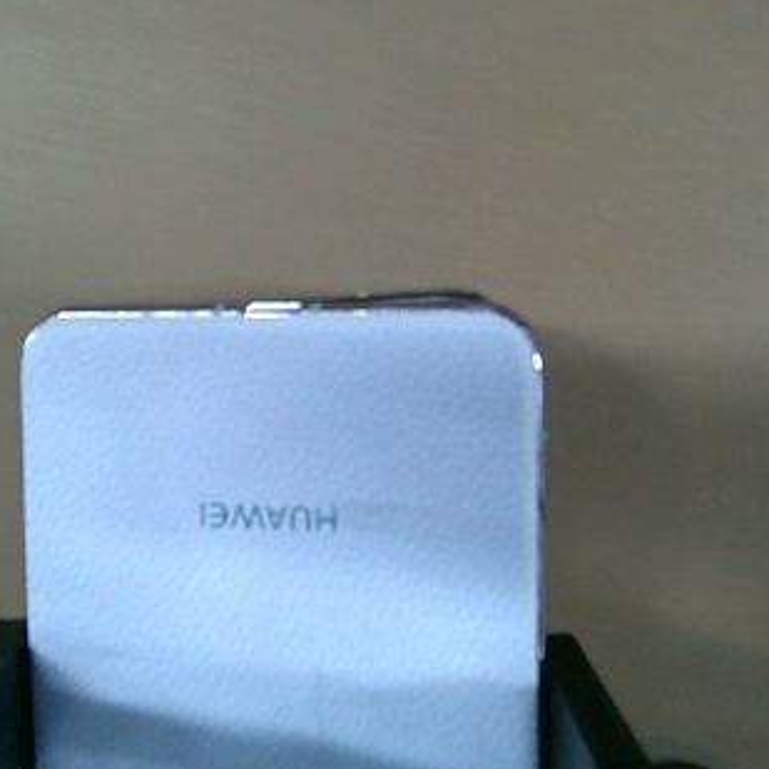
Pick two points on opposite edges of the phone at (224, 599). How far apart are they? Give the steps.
Physical size ≈ 7.4 cm
Opposite edges: (28, 599), (541, 599)
Size in pixels = 541 − 28 = 513 px
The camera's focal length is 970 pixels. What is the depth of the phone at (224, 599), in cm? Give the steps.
Distance from the camera = focal length × physical size ÷ size in pixels = 970 × 7.4 ÷ 513 = 14.0 cm
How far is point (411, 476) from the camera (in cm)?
13.1
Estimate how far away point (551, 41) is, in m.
0.184
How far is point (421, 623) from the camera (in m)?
0.132
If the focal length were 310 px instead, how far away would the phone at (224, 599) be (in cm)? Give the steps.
Distance from the camera = focal length × physical size ÷ size in pixels = 310 × 7.4 ÷ 513 = 4.5 cm
